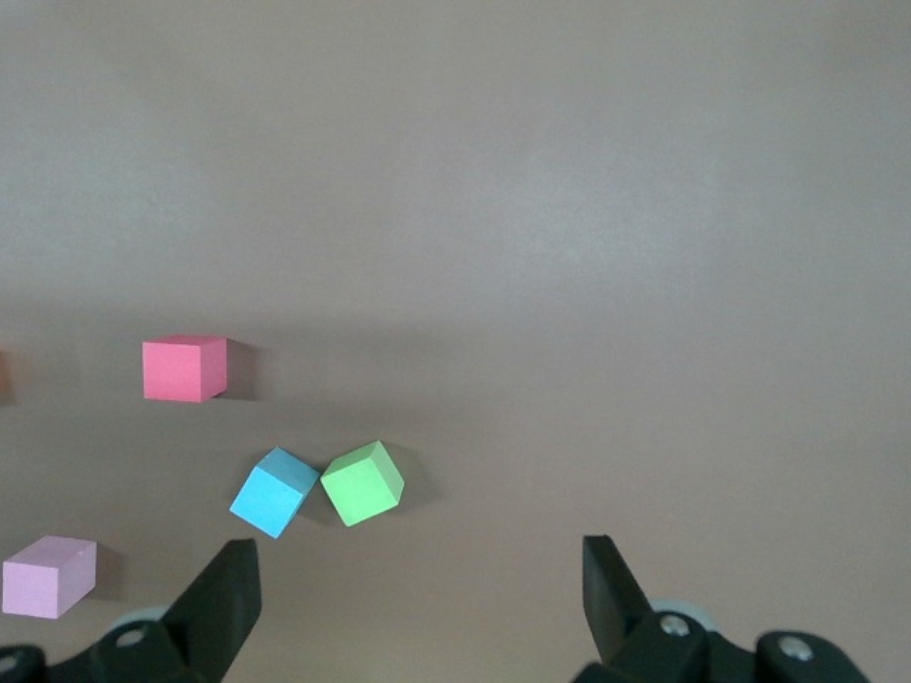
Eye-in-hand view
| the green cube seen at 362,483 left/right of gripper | left |
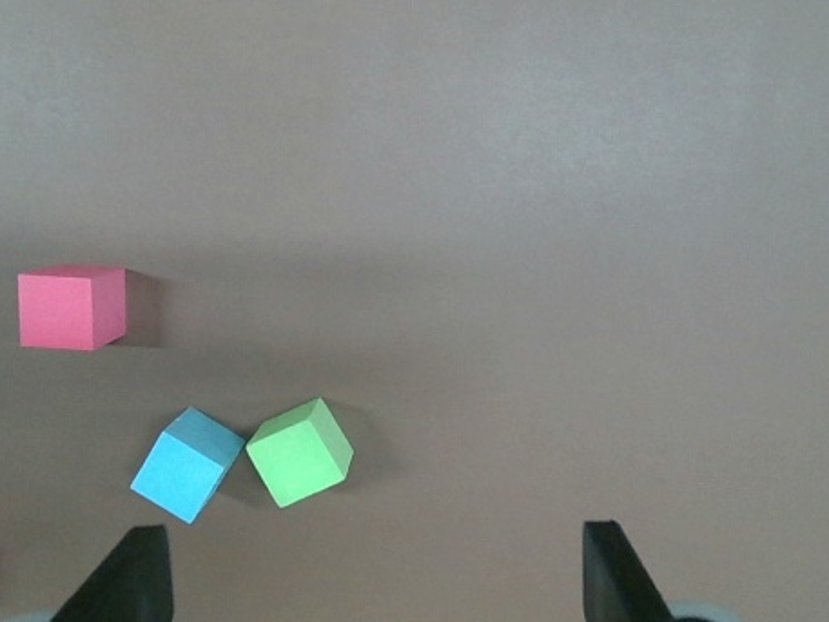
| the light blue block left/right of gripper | left |
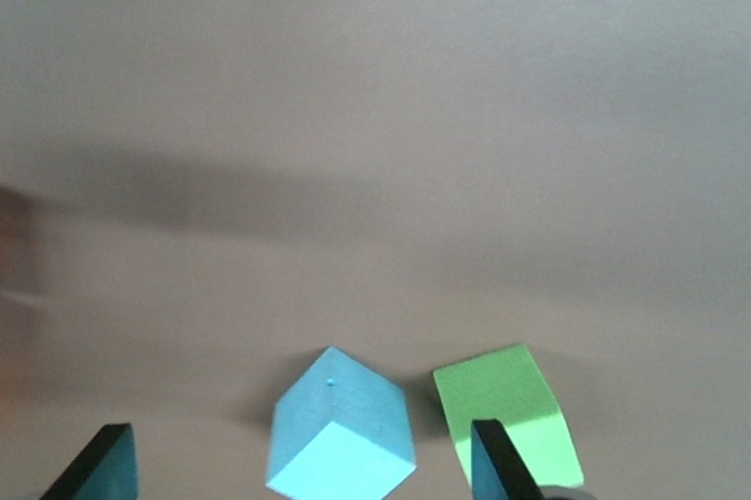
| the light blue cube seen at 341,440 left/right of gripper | right |
